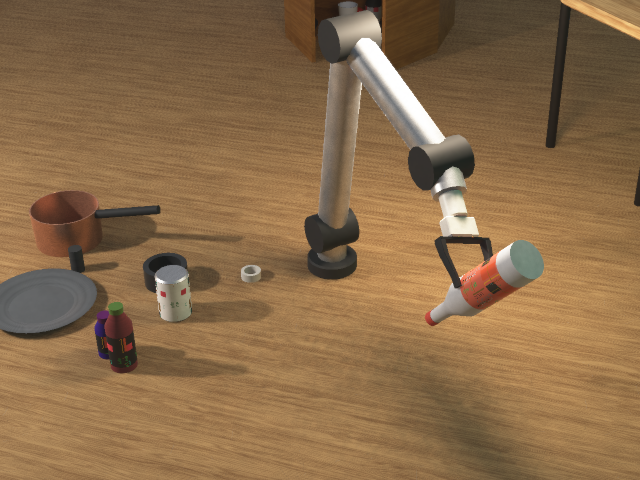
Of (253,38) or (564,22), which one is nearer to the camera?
(564,22)

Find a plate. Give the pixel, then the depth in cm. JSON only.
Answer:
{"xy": [44, 300], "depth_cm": 239.0}

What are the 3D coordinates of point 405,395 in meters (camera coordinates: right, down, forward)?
(0.173, 0.314, 2.093)

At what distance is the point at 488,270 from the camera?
73.70 inches

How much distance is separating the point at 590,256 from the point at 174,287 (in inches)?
39.64

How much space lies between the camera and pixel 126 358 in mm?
2151

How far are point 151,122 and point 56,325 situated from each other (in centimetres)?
105.9

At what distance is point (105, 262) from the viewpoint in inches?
99.57

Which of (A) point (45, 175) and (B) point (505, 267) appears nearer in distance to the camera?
(B) point (505, 267)

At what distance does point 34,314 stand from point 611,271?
1.344 m

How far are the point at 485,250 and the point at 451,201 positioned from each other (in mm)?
117

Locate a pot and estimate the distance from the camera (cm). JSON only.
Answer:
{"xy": [72, 211], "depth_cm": 267.1}

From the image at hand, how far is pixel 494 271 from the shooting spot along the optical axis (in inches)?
73.14

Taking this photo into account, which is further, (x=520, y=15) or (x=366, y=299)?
(x=520, y=15)

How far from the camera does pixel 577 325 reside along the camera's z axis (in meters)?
2.280

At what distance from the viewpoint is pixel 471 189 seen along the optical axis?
2802 millimetres

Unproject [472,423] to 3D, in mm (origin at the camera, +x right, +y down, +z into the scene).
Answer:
(297, 357, 2020)

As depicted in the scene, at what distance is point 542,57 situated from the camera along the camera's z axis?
3.575 m

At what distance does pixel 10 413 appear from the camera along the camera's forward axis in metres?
2.068
